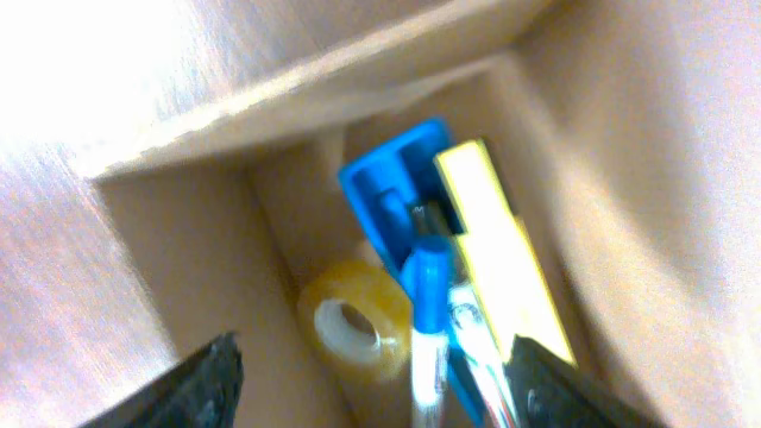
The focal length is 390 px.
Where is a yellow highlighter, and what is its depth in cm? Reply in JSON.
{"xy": [501, 260], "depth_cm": 15.5}
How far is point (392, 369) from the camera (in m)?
0.18
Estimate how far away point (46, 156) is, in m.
0.20
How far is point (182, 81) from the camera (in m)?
0.19
